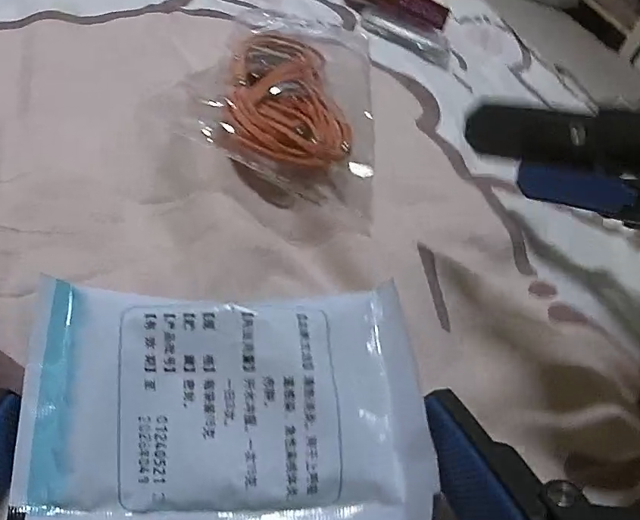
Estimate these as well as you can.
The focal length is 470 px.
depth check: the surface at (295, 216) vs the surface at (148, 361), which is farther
The surface at (295, 216)

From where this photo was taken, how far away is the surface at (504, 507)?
7.3 centimetres

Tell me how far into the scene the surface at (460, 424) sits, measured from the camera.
9.9 centimetres

